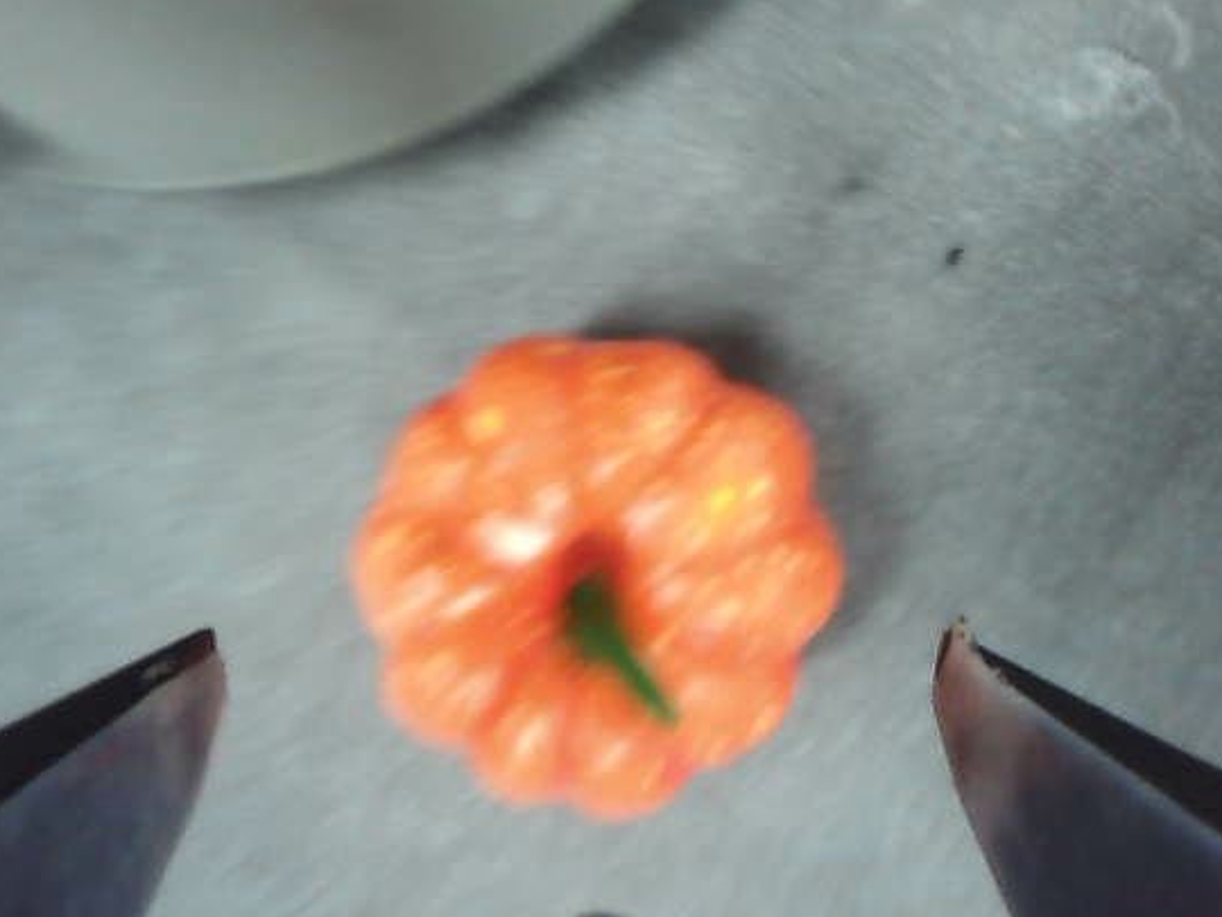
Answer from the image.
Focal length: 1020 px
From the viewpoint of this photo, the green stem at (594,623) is 16.5 cm away.
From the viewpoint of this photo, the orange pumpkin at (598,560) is 16.5 cm away.
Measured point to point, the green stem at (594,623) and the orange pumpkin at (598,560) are 1.0 cm apart.
